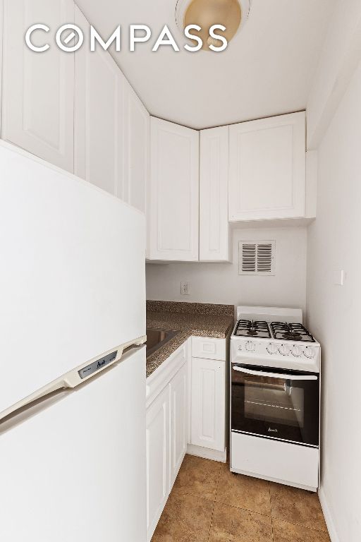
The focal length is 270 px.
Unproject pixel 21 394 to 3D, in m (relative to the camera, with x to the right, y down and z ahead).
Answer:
(-0.27, 0.21, 0.47)

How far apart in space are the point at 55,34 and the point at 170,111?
1028 mm

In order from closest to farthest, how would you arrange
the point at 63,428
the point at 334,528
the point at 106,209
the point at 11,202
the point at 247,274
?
the point at 11,202, the point at 63,428, the point at 106,209, the point at 334,528, the point at 247,274

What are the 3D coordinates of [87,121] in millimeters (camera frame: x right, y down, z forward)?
(-407, -649, 1191)

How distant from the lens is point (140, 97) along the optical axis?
5.77ft

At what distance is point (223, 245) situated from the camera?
2.08 metres

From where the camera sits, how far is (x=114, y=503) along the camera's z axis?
0.77 metres

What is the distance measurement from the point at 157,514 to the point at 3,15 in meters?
2.02

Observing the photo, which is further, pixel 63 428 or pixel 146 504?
pixel 146 504

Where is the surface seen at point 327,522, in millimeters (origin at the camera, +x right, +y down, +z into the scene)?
(753, 1288, 1403)

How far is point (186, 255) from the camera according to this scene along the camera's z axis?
2105mm

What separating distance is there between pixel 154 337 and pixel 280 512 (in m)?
1.19

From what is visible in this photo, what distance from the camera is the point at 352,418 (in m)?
1.15

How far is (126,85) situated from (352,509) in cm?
230

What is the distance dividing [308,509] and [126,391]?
1452 millimetres

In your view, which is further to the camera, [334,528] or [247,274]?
[247,274]

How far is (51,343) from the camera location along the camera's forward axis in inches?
20.7

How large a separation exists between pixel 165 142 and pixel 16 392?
76.4 inches

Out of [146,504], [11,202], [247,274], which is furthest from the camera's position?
[247,274]

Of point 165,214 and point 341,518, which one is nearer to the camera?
point 341,518

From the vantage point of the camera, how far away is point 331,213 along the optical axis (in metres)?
1.51

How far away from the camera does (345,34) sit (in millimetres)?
1023

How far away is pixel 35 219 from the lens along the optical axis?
489mm
